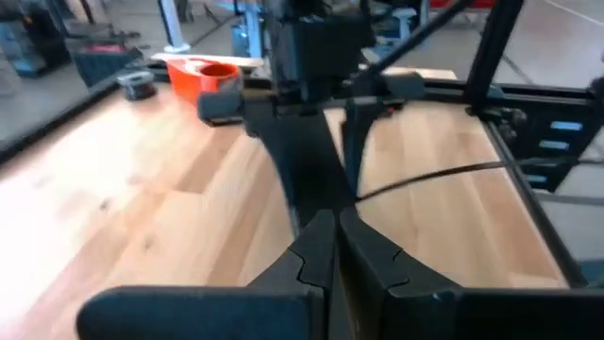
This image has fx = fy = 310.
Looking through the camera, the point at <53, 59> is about 316.5 centimetres away.
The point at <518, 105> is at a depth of 57.3 centimetres.
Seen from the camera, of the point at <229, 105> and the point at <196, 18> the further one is the point at <196, 18>.
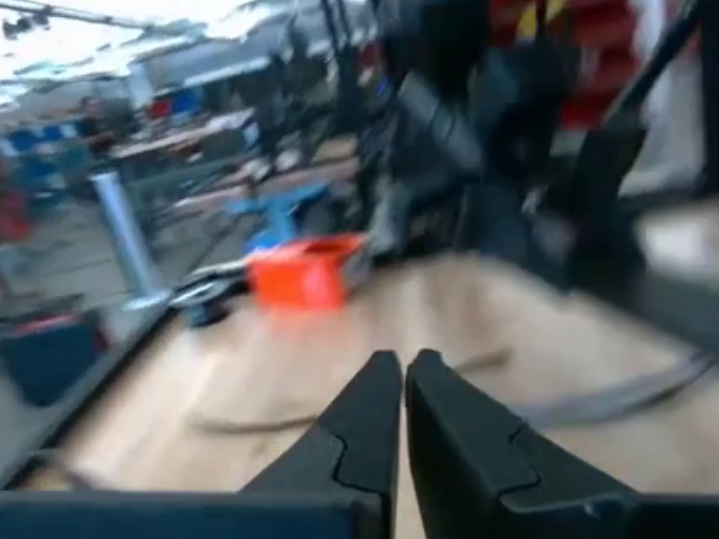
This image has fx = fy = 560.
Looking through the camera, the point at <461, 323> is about 54.8 centimetres away.
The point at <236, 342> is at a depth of 63.2 centimetres.
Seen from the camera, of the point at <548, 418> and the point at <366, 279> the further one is the point at <366, 279>.
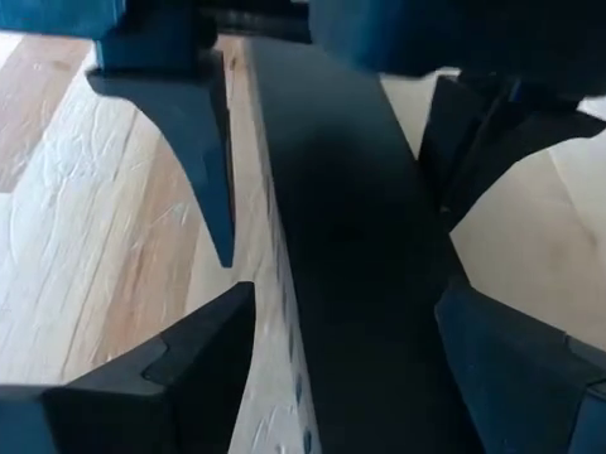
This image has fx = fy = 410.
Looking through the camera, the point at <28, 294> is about 14.8 centimetres away.
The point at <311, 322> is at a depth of 10.4 centimetres.
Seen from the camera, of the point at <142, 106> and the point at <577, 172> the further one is the point at <577, 172>.
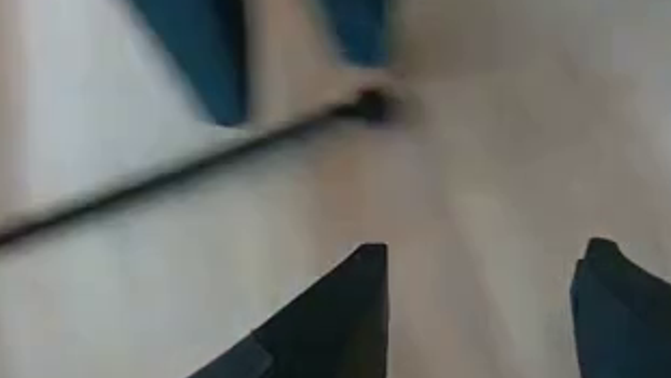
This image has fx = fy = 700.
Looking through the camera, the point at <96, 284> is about 14.2 centimetres away.
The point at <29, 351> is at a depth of 13.9 centimetres.
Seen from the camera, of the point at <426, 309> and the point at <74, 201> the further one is the point at <74, 201>.
